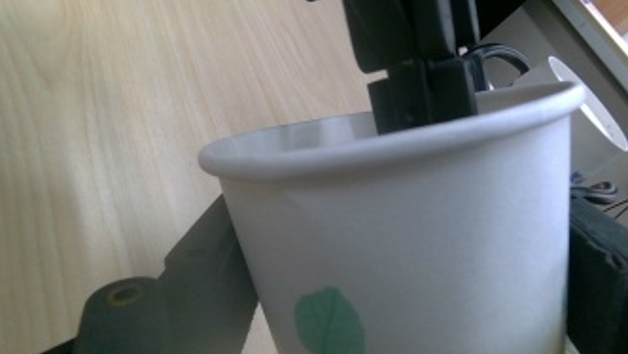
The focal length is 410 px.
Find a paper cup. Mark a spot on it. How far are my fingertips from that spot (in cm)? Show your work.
Where the fingertips would meet: pixel (391, 209), depth: about 11.2 cm
Paper cup: pixel (401, 226), depth: about 5.2 cm
Forward = object depth - fingertip depth = 5.2 - 11.2 = -6.0 cm
Right of the fingertips: about -0.3 cm
Down from the fingertips: about -0.1 cm
Total distance = sqrt(forward^2 + right^2 + down^2) = sqrt((-6.0)^2 + (-0.3)^2 + (-0.1)^2) = 6.0 cm
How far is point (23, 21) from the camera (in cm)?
20.2
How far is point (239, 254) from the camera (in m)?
0.07
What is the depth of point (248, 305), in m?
0.08
